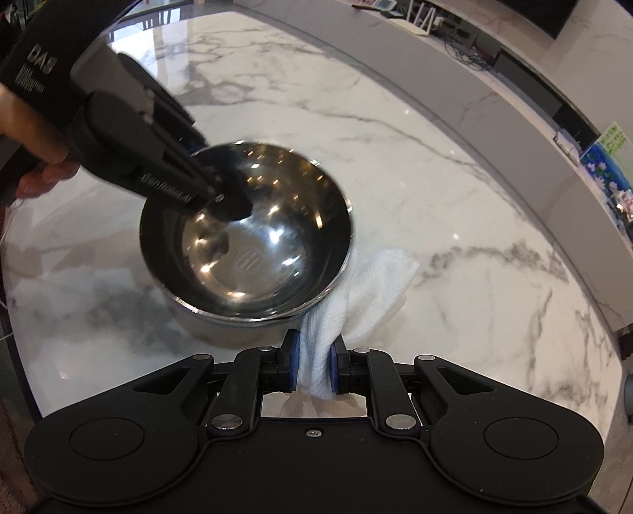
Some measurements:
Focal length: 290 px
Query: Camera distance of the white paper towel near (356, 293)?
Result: Measured from the camera, the white paper towel near (356, 293) is 155 millimeters away.
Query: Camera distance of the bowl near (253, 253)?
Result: Measured from the camera, the bowl near (253, 253) is 187 millimeters away.
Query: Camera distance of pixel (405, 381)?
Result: Measured from the camera, pixel (405, 381) is 86 millimeters away.
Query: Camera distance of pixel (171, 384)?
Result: Measured from the camera, pixel (171, 384) is 74 millimeters away.
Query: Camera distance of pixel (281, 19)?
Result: Measured from the camera, pixel (281, 19) is 1462 millimeters away.
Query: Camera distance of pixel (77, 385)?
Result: Measured from the camera, pixel (77, 385) is 158 millimeters away.
